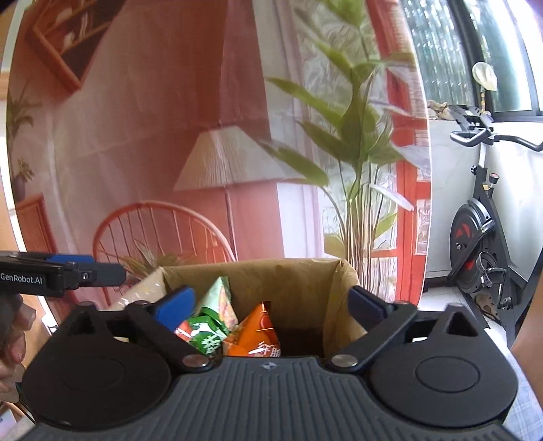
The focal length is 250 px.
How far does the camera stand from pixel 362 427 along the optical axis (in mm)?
34

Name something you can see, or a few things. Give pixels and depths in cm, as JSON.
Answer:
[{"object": "pale bag", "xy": [142, 292], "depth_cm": 33.2}, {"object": "cardboard box", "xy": [306, 281], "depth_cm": 34.8}, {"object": "orange packet", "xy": [258, 328], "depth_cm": 29.8}, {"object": "green packet", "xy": [207, 323], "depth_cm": 29.3}, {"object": "printed backdrop", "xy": [203, 118], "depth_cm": 48.9}]

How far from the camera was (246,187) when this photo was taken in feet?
1.760

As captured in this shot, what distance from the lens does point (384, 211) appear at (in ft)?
1.800

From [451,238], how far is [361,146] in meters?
1.221

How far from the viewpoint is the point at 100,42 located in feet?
1.346

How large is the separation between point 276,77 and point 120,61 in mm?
380

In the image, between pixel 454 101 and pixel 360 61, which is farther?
pixel 454 101

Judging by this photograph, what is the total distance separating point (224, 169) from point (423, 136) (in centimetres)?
47.9

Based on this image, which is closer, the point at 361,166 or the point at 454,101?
the point at 361,166

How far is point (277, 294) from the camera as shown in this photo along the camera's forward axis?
1.196 ft

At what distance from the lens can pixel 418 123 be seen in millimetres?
496

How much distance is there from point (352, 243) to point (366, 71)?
402 millimetres

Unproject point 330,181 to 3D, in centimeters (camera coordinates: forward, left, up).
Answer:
(53.8, -13.7, 9.6)

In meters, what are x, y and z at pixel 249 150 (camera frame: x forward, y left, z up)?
(0.512, 0.039, 0.156)

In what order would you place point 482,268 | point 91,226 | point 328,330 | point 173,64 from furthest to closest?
1. point 482,268
2. point 91,226
3. point 173,64
4. point 328,330

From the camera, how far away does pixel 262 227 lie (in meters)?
0.564

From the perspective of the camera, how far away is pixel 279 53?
1.483 ft
